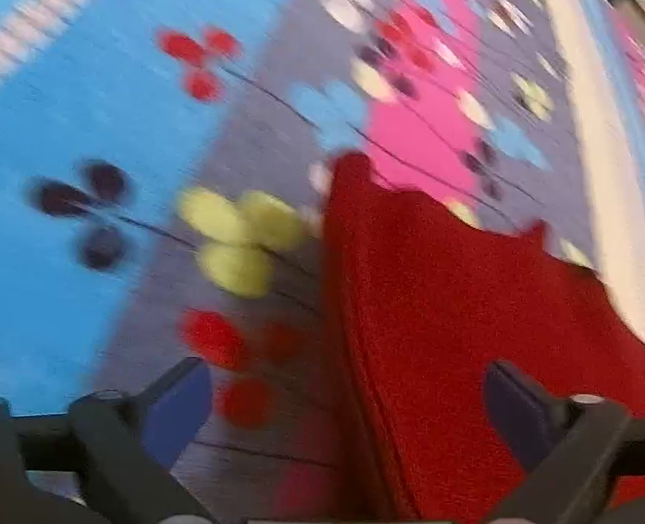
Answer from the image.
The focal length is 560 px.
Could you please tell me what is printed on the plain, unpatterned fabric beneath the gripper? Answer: It isn't plain; it has a floral pattern.
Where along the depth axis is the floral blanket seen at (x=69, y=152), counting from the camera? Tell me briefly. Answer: About 242 mm from the camera.
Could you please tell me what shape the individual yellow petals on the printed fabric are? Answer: Rounded ovals
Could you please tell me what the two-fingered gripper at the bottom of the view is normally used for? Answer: Grasping and holding objects
